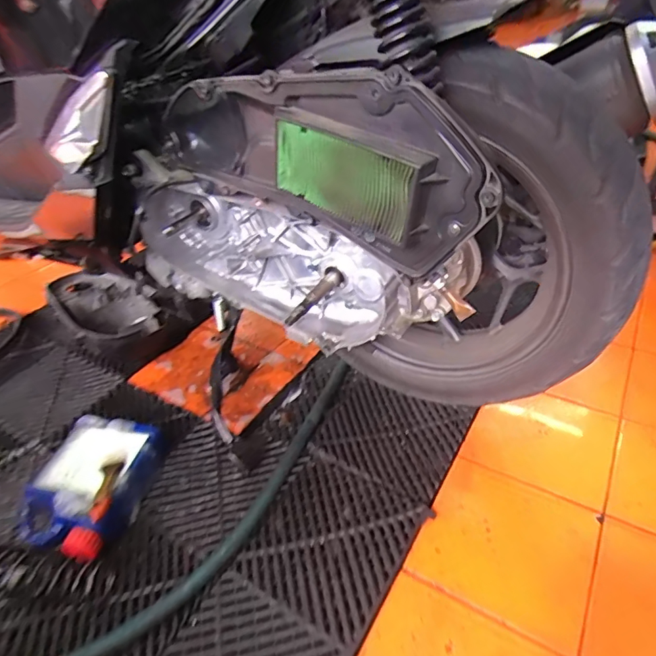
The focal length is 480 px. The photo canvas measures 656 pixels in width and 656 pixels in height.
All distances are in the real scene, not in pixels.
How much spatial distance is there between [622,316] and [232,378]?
60.9 cm

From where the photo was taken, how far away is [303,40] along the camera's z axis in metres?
0.753

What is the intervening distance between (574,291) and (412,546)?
0.365 meters

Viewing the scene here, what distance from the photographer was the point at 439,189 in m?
0.414

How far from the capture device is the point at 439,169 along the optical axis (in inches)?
16.11

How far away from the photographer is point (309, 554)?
24.08 inches

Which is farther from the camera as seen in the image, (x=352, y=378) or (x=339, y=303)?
(x=352, y=378)

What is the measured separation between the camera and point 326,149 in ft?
1.477

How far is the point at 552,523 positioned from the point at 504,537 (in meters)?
0.070

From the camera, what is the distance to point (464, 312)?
493mm

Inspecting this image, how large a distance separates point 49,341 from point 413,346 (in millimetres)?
704

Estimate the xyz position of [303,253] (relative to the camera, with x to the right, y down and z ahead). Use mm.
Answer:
(-35, -104, 673)

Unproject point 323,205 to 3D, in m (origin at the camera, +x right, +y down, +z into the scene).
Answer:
(-0.005, -0.127, 0.496)

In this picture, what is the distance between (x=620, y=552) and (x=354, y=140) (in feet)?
1.924

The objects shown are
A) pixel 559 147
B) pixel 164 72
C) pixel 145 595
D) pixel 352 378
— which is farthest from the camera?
pixel 352 378

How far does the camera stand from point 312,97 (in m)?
0.460

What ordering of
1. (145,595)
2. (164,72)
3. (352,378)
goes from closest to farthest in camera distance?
(145,595)
(164,72)
(352,378)

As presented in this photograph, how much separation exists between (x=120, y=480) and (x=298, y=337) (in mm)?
312

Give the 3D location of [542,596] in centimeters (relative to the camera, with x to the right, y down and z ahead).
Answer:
(25.2, 31.6, 56.5)

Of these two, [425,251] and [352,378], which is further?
[352,378]

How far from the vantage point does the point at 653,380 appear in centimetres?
86.2

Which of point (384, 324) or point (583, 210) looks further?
point (384, 324)

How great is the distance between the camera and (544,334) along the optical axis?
58.9cm
